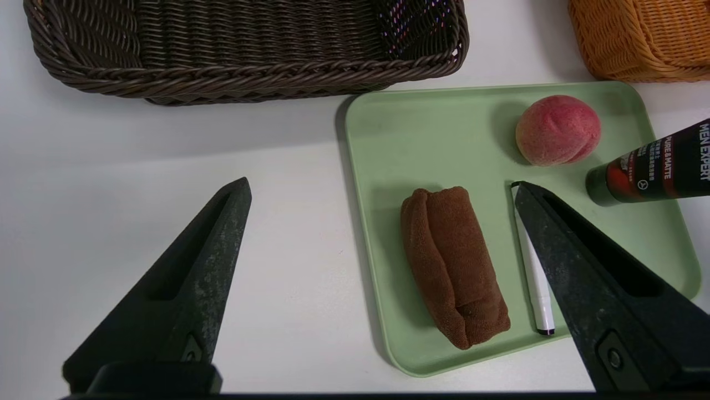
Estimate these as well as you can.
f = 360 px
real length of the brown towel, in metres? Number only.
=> 0.129
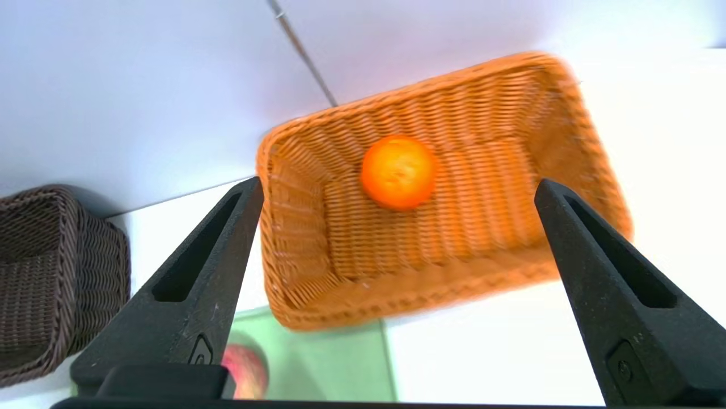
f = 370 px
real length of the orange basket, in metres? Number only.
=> 0.290
